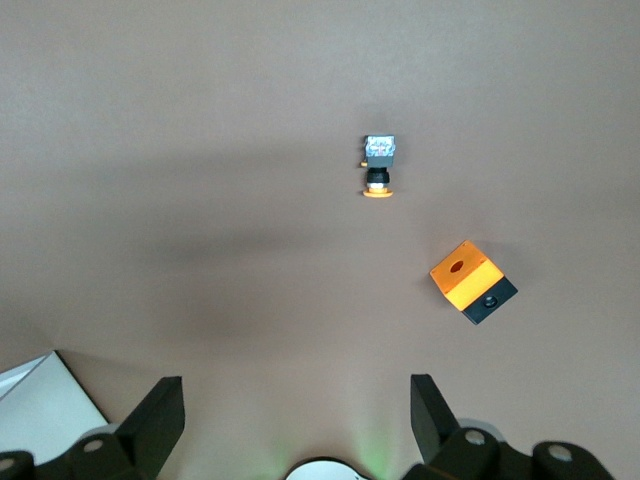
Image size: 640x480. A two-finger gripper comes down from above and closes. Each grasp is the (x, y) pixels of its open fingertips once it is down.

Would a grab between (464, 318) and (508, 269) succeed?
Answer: Yes

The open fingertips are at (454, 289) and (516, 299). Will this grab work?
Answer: No

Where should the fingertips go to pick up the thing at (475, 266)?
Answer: [[442, 298], [498, 260]]

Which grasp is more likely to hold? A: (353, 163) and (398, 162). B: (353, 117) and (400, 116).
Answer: A

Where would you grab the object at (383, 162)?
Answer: [[356, 151], [400, 151]]

